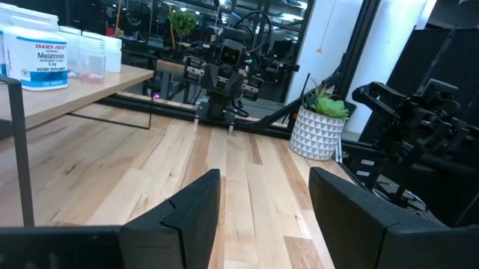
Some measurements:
- left shift needed to align gripper with the white bottle seen at (x=35, y=45)?
Options: Yes | No
- Yes
- fingertips to the white bottle seen at (x=35, y=45), forward component along the gripper's pointing direction only?
Options: 17.5 cm | 60.7 cm | 26.5 cm | 40.1 cm
- 17.5 cm
- Vertically, in the tool's frame, how far is it from the tool tip's line to the white bottle seen at (x=35, y=45)?
Options: down 6.0 cm | up 6.0 cm
- up 6.0 cm
